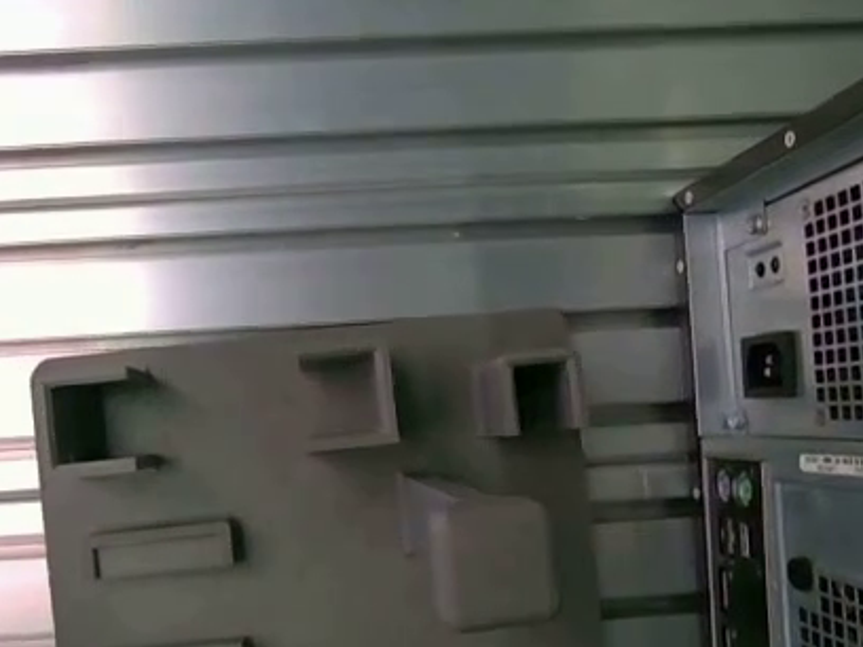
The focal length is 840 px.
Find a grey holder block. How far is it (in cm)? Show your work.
Position in the image: (483, 542)
Edge pixels: (425, 555), (548, 538)
Apparent span = sqrt((548 - 425)^2 + (555 - 538)^2) = 124 px
True span: about 2.9 cm
Distance from the camera = focal length * true span / apparent span = 840 * 2.9 / 124 = 19.6 cm
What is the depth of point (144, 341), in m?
0.340
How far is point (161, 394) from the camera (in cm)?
33.3
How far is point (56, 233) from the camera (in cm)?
34.1
